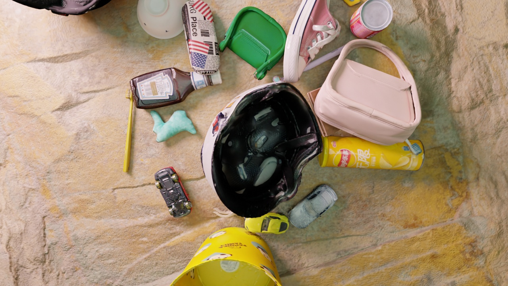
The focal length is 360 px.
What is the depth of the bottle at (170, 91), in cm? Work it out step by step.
Edge pixels: (132, 95), (219, 73)
True size across the view ≈ 19.9 cm
Size in the image = √((219 − 132)² + (95 − 73)²) = 90 px
Depth = focal length × true size / size in the image = 360 × 19.9 / 90 = 79.6 cm
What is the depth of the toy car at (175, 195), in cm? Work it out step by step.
Edge pixels: (161, 169), (184, 216)
True size across the view ≈ 11.7 cm
Size in the image = √((184 − 161)² + (216 − 169)²) = 52 px
Depth = focal length × true size / size in the image = 360 × 11.7 / 52 = 81.0 cm
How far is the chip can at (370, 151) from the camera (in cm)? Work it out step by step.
Edge pixels: (322, 151), (424, 155)
True size across the view ≈ 22.4 cm
Size in the image = √((424 − 322)² + (155 − 151)²) = 102 px
Depth = focal length × true size / size in the image = 360 × 22.4 / 102 = 79.1 cm
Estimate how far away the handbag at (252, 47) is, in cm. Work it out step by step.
Edge pixels: (232, 20), (281, 57)
True size across the view ≈ 13.2 cm
Size in the image = √((281 − 232)² + (57 − 20)²) = 61 px
Depth = focal length × true size / size in the image = 360 × 13.2 / 61 = 77.9 cm
